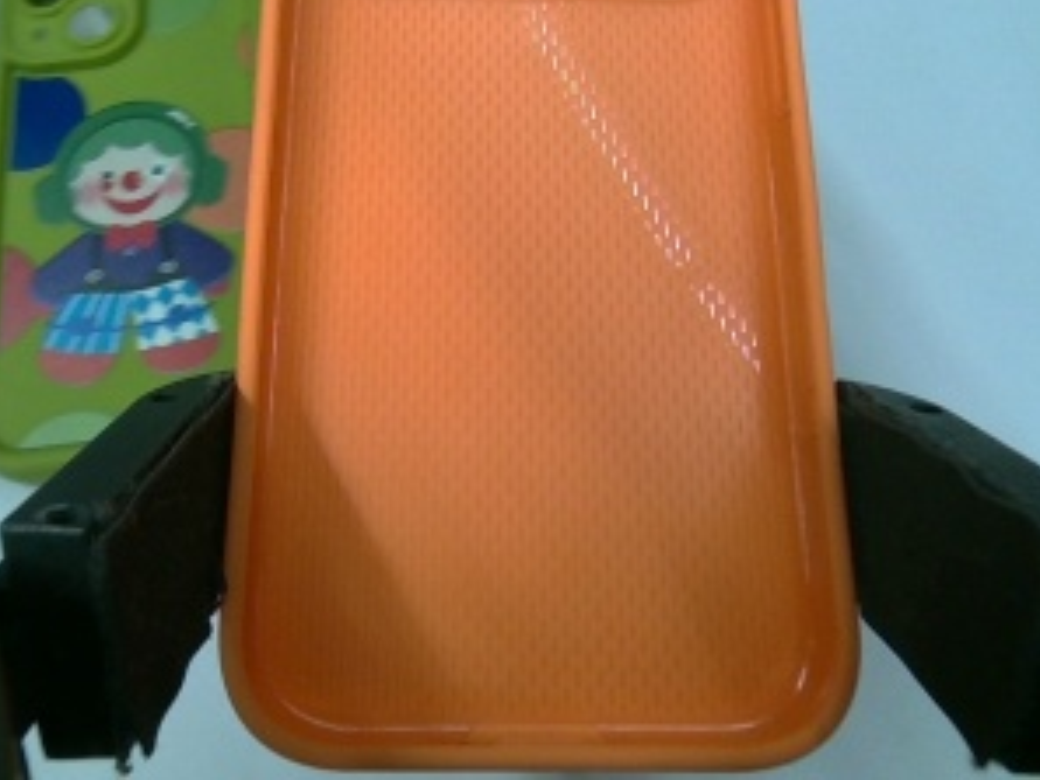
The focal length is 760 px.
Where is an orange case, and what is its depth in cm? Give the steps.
Pixel: (541, 582)
Opposite edges: (243, 355), (828, 355)
Size in pixels = 828 - 243 = 585 px
Real size ≈ 6.5 cm
Depth = focal length × real size / size in pixels = 760 × 6.5 / 585 = 8.4 cm
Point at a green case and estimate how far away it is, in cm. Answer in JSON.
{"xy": [127, 19], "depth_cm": 20.4}
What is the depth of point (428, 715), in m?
0.079
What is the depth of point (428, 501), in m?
0.084
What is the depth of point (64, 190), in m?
0.189
